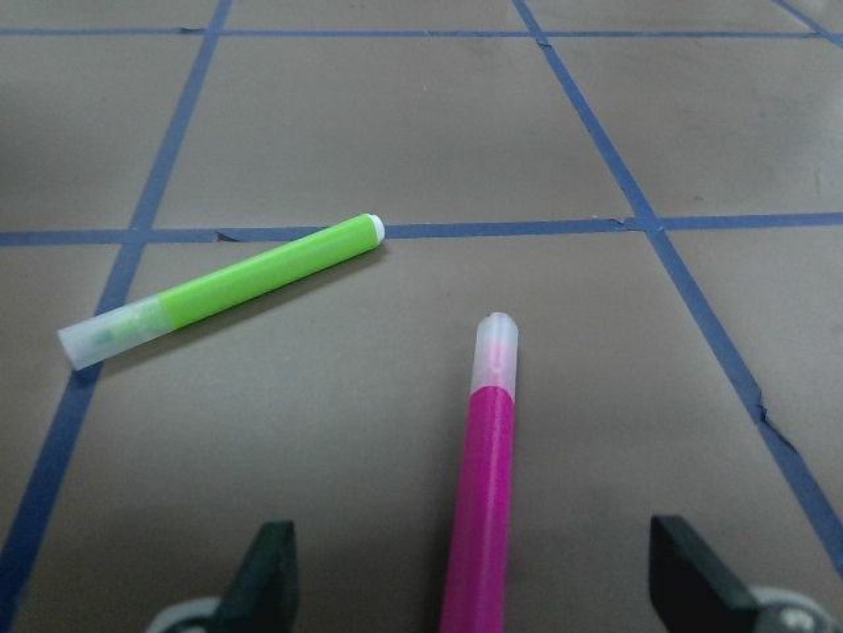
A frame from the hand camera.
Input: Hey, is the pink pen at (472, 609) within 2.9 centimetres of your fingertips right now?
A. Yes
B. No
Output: A
